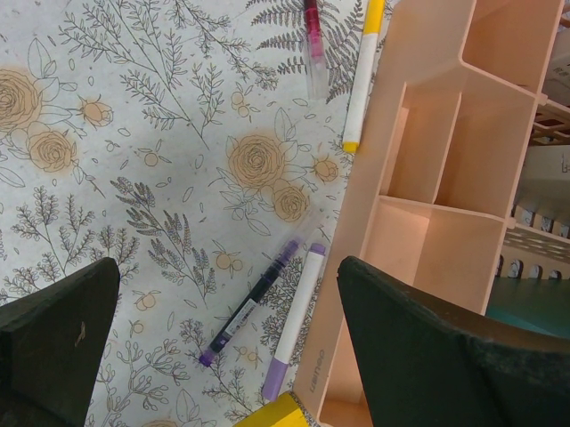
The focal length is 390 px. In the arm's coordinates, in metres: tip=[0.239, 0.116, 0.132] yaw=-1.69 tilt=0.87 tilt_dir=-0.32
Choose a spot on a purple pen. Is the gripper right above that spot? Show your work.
Purple pen: at (238, 319)
Spot straight below the gripper: (187, 239)
Error right in the image ≈ 0.035 m
Error up in the image ≈ -0.058 m
Image right, in the arm's axes = (cos(yaw), sin(yaw)) = (cos(-1.69), sin(-1.69)) = (-0.119, -0.993)
Image up, in the arm's axes = (-sin(yaw), cos(yaw)) = (0.993, -0.119)
Move = error right * image right + error up * image up = 0.035 * (-0.119, -0.993) + (-0.058) * (0.993, -0.119) = (-0.062, -0.028) m
New position = tip + move = (0.239, 0.116) + (-0.062, -0.028) = (0.177, 0.088) m
Length of the move = sqrt((-0.062)^2 + (-0.028)^2) = 0.068 m
Lined up (within 0.02 m)? 0.068 >= 0.02, so no
